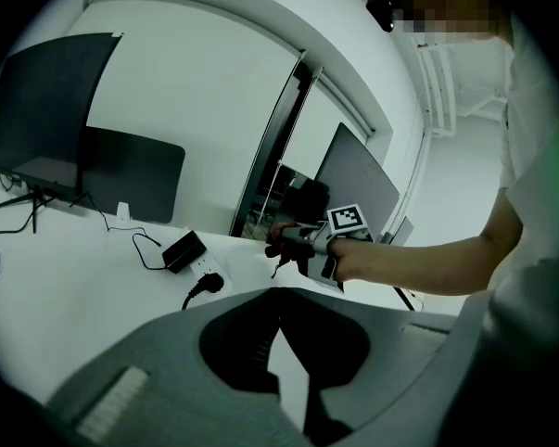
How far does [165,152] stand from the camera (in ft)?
0.96

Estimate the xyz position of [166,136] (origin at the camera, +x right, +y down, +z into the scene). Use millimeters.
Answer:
(-446, -339, 405)

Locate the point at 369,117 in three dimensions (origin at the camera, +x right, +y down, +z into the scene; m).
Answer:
(0.699, -0.819, 0.809)

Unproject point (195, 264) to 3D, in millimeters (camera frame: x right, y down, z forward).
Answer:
(-181, 90, 269)

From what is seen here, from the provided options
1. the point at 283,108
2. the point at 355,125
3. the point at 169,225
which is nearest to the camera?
the point at 169,225

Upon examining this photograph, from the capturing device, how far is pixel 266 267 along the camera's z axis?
0.43 m

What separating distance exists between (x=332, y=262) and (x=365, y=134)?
1280 millimetres

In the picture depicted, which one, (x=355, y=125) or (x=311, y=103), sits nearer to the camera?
(x=311, y=103)

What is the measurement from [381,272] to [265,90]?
2.586 ft

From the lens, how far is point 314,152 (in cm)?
80.6

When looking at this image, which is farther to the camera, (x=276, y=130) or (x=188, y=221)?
(x=276, y=130)

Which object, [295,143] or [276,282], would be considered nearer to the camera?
[276,282]

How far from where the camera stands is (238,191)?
65.3 centimetres

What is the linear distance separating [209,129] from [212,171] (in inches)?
7.02

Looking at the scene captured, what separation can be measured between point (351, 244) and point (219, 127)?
63.4 cm

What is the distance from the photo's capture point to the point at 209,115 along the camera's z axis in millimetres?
449

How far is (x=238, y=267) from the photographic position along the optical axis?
1.224 ft

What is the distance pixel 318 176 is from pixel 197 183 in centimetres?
50.0

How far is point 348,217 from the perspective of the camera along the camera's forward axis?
24.7 cm

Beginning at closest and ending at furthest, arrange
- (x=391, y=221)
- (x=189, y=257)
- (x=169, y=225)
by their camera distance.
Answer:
1. (x=189, y=257)
2. (x=169, y=225)
3. (x=391, y=221)

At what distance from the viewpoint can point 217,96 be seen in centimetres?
42.5

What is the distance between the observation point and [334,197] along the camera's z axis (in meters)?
0.41

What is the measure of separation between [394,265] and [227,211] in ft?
2.19
